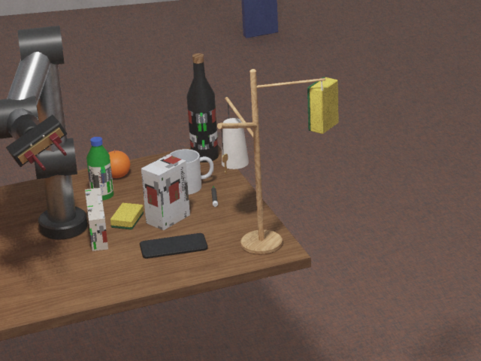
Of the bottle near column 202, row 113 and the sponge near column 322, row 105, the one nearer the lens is the sponge.
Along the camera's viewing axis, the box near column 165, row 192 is 3.5m out.
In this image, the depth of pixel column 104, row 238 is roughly 3.4m.
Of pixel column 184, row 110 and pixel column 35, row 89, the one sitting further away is pixel column 184, row 110.
